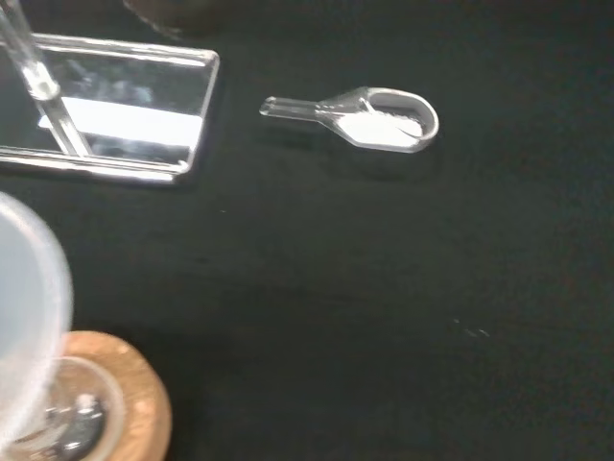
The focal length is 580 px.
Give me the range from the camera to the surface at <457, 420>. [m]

0.279 meters.

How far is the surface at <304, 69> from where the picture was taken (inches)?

15.3 inches.

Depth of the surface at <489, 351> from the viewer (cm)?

29.6 centimeters.

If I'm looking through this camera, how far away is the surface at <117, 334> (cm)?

30.0 centimeters.

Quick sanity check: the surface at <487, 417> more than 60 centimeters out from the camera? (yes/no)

No.

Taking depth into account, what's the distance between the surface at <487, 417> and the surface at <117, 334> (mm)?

187 millimeters.

